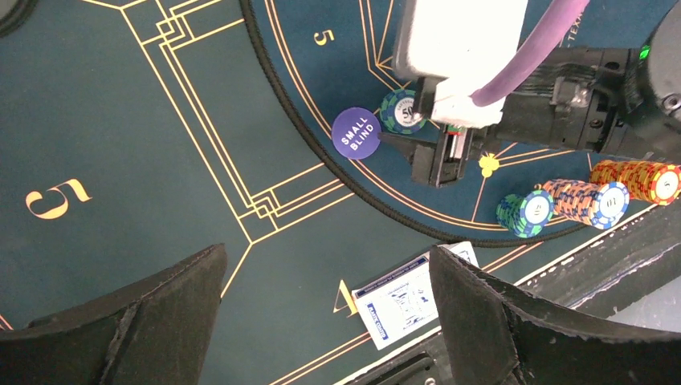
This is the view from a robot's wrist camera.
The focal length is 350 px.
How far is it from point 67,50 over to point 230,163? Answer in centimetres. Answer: 15 cm
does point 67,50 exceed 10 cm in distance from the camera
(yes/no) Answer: yes
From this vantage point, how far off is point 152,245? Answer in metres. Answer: 0.31 m
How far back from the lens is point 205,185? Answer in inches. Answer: 12 in
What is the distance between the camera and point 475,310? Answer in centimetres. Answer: 10 cm
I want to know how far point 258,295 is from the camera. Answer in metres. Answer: 0.34 m
